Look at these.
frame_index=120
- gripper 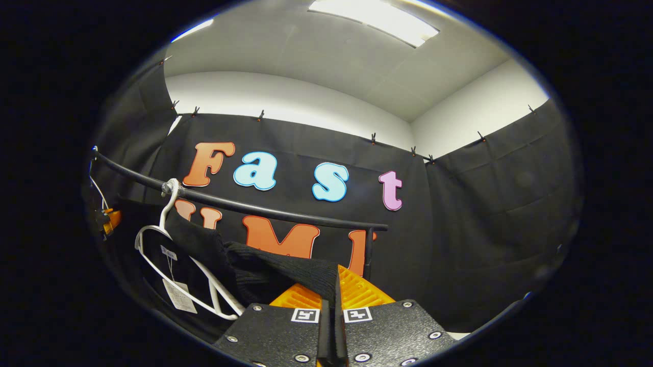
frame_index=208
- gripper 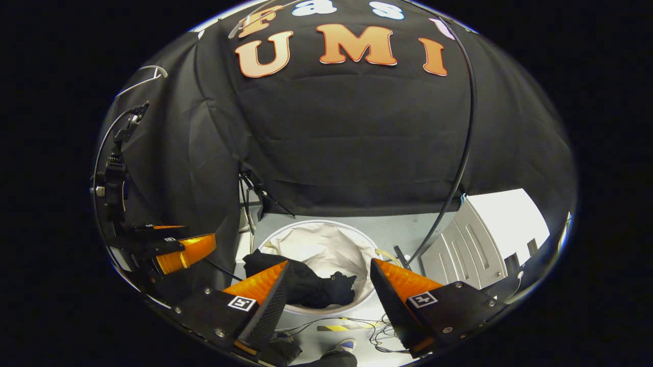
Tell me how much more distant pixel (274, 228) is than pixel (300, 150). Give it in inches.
12 inches
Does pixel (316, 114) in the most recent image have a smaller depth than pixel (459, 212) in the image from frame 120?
Yes
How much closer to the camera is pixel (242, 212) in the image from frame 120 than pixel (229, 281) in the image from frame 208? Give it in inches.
24 inches
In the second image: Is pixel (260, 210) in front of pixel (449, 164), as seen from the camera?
No
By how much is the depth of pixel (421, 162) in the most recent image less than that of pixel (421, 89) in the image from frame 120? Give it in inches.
33 inches
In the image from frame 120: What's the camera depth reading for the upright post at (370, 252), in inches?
14 inches
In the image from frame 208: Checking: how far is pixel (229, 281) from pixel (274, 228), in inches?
25 inches
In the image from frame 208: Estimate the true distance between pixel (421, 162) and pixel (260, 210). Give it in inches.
47 inches
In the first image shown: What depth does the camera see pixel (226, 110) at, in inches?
52 inches
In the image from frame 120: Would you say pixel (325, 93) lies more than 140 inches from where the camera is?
No
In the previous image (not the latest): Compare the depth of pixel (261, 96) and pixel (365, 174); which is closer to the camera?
Pixel (365, 174)
